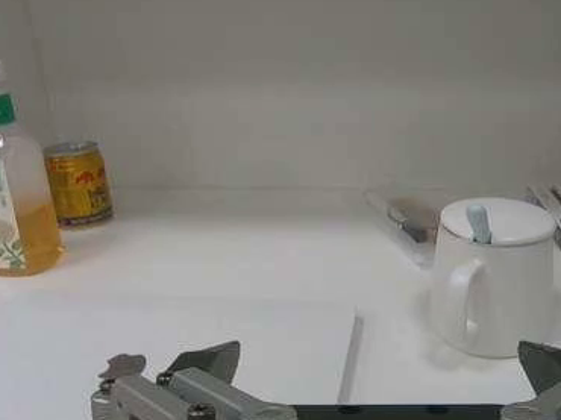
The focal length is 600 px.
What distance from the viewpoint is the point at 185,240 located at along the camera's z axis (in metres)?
0.673

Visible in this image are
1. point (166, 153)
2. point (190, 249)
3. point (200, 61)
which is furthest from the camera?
point (166, 153)

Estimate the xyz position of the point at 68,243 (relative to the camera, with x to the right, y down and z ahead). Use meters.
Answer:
(-0.230, 0.037, 0.686)

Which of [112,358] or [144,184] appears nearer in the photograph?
[112,358]

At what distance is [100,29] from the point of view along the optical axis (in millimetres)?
780

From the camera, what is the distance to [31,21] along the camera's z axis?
793 mm

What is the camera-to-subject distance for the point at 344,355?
1.396ft

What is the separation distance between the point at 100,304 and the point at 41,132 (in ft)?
1.249

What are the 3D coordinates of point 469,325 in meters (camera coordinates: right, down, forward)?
(0.135, 0.083, 0.414)

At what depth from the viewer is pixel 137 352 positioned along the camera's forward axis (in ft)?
1.487

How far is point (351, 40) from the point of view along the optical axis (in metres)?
0.720

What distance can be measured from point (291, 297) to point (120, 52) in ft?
1.412

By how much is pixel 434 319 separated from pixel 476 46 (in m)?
0.382

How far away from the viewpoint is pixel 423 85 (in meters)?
0.721

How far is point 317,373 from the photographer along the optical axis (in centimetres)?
41.0

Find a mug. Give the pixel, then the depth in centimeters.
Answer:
(492, 276), 40.2 centimeters

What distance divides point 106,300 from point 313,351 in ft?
0.645

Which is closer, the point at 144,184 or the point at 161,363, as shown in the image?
the point at 161,363
